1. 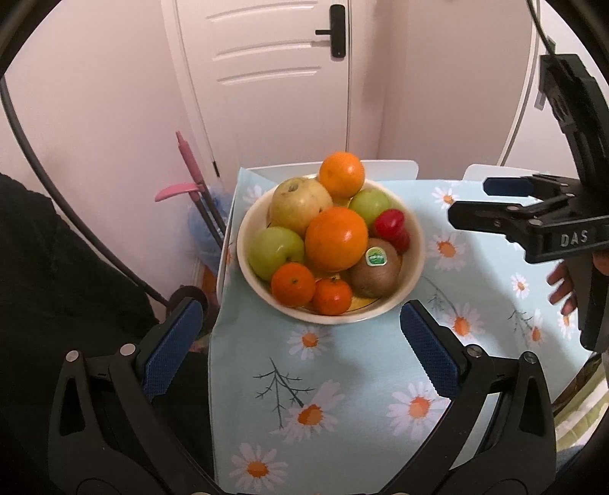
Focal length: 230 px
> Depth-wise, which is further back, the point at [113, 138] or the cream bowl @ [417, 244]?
point at [113, 138]
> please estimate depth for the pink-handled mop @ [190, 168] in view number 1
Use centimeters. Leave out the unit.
40.0
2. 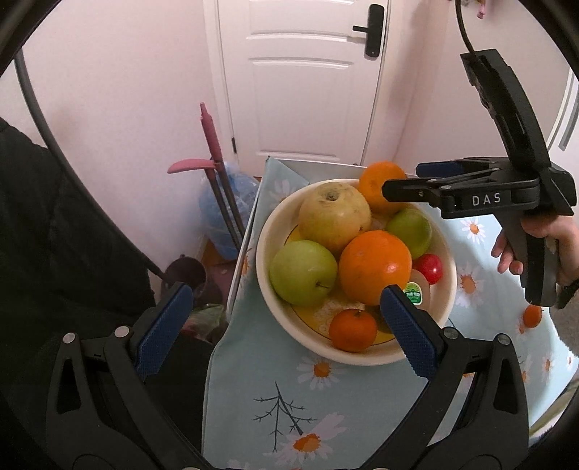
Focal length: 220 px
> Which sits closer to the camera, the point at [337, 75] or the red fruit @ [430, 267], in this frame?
red fruit @ [430, 267]
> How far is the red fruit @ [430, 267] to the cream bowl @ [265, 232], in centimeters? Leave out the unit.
15.8
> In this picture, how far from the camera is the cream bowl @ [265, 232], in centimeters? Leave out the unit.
19.4
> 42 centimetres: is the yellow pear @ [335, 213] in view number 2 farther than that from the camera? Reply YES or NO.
NO
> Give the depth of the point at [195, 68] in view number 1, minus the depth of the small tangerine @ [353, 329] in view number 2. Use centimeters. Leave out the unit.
65.3
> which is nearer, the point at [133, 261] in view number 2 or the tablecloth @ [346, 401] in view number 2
tablecloth @ [346, 401] in view number 2
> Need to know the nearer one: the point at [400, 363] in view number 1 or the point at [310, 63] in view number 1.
point at [400, 363] in view number 1
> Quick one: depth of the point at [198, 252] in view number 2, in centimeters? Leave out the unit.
93.2
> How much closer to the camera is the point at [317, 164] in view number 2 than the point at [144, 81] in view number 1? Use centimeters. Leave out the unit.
26.5
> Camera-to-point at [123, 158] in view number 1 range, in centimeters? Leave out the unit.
50.0
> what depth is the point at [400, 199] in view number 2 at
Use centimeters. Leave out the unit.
15.7
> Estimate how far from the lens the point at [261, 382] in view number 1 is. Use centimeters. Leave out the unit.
16.3
